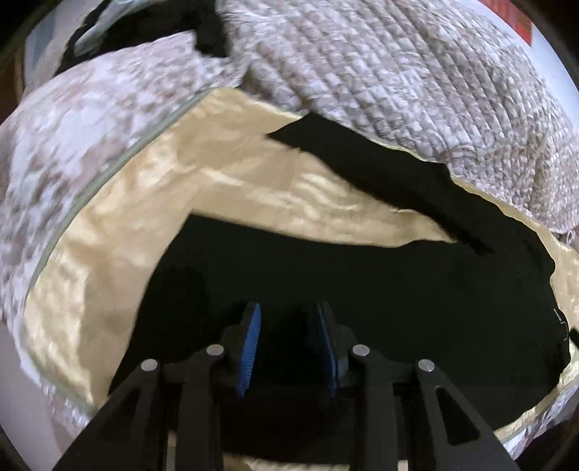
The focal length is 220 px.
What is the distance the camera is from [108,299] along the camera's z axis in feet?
0.377

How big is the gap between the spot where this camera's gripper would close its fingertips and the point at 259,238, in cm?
6.4

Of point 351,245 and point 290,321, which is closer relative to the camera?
point 290,321

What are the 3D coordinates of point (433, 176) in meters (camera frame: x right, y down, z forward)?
(0.229, -0.112, 0.276)

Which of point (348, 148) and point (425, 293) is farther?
point (348, 148)

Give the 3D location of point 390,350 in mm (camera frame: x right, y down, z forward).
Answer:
(73, 71, 131)

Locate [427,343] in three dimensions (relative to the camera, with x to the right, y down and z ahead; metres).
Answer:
(0.109, 0.073, 0.135)

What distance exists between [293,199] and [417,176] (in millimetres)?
197

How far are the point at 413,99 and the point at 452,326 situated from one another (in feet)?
1.398

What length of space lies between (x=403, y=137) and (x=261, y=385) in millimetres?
475

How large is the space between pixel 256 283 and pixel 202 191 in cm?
10.8

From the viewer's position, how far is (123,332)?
0.107 metres

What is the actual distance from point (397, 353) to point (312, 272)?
8.7cm

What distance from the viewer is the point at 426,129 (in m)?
0.344

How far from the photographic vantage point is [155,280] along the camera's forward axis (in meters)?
0.134

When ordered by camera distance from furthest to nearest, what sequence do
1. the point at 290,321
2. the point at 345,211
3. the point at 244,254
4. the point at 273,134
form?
the point at 273,134 > the point at 345,211 > the point at 244,254 > the point at 290,321

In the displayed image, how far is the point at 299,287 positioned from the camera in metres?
0.152

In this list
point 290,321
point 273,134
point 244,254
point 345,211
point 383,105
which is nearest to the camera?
point 290,321

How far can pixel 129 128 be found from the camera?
0.567ft

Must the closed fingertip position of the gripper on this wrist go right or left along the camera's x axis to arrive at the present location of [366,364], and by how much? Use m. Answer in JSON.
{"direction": "right", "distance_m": 0.029}

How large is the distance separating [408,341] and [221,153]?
267mm

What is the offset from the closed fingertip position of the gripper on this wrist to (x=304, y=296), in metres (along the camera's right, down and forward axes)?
(0.013, -0.002, 0.018)

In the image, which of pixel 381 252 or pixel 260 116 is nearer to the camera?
pixel 381 252

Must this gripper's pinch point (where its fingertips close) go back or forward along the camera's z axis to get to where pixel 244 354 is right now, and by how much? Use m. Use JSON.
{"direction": "back", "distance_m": 0.051}

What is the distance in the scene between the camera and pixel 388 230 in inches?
8.57

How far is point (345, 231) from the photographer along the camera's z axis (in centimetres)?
21.1

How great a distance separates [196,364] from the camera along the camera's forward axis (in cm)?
6.8
